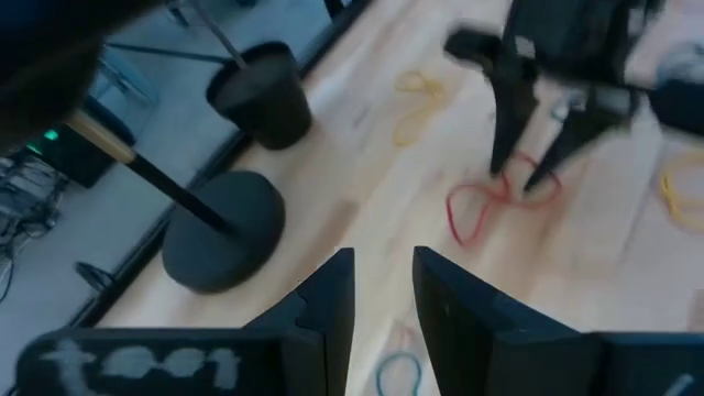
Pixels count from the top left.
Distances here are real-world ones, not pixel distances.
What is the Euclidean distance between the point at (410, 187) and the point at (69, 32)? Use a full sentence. A straight line from the point at (410, 187) to the point at (69, 32) would be 287 millimetres long.
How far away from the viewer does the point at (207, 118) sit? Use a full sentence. The scene depth at the point at (207, 118) is 2178 millimetres.
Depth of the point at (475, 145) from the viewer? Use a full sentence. The point at (475, 145) appears at a camera distance of 364 millimetres.
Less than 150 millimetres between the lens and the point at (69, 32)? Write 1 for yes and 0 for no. 0
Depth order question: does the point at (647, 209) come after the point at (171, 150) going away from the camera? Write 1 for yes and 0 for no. 0
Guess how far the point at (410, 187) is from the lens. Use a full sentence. Along the camera's viewing axis, the point at (410, 187) is 365 millimetres out.
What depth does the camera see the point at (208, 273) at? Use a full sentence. The point at (208, 273) has a depth from the camera of 365 millimetres.
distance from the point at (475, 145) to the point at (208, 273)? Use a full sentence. In the real scene, the point at (475, 145) and the point at (208, 273) are separated by 304 millimetres, point to point.
